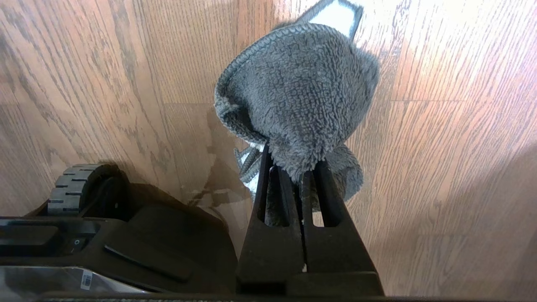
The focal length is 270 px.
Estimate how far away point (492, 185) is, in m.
0.52
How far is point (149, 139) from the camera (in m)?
0.49
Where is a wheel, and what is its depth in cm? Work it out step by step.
Location: (92, 183)
Opposite edges: (52, 189), (126, 190)
Span in pixels = √((126 − 52)² + (190 − 189)²) = 74 px
Actual span ≈ 12.2 cm
Distance from the camera = focal length × actual span ÷ span in pixels = 270 × 12.2 ÷ 74 = 44.5 cm
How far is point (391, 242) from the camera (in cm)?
60.6
